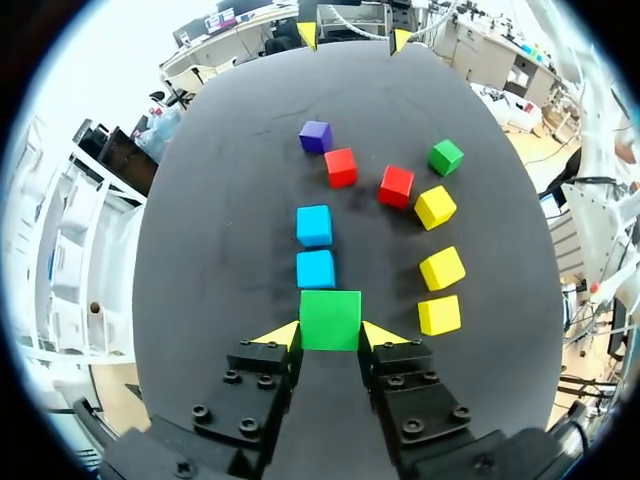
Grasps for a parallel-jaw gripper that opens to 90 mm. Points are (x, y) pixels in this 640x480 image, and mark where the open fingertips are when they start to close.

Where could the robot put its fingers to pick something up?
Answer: [[429, 148], [456, 177]]

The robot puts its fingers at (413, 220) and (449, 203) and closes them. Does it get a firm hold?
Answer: Yes

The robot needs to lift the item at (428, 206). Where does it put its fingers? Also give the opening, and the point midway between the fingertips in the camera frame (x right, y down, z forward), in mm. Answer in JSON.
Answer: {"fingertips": [[418, 194], [445, 230]], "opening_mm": 50, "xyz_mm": [112, -36, 209]}

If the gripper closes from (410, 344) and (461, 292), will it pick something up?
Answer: Yes

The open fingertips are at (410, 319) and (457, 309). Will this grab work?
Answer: Yes

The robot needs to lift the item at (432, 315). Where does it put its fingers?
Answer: [[402, 328], [464, 300]]

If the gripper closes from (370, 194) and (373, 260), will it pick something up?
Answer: No

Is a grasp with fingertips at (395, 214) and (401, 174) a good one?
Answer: Yes

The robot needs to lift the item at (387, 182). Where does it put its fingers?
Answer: [[380, 220], [401, 165]]

